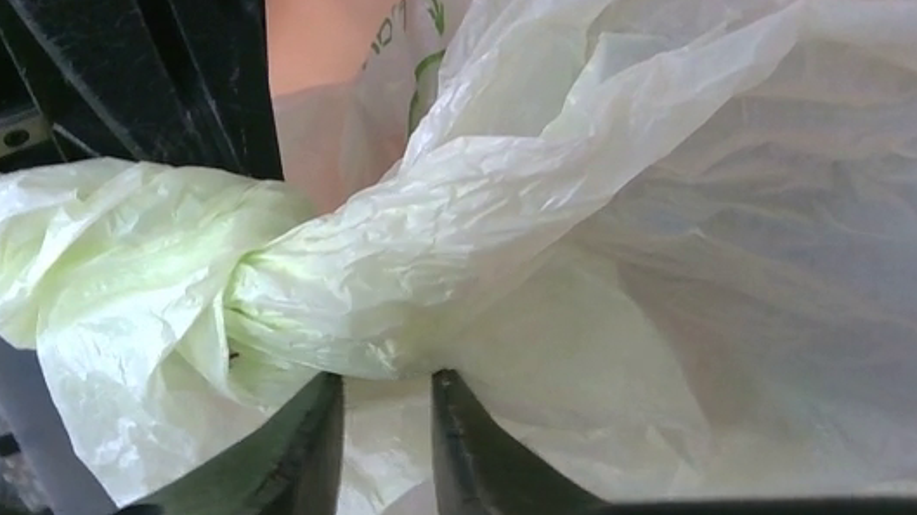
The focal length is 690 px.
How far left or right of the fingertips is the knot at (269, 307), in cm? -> The arm's lateral step to align the jaws with the knot at (269, 307) is 2 cm to the left.
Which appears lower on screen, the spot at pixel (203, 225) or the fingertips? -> In the shot, the fingertips appear lower than the spot at pixel (203, 225).
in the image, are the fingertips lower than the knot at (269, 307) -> Yes.
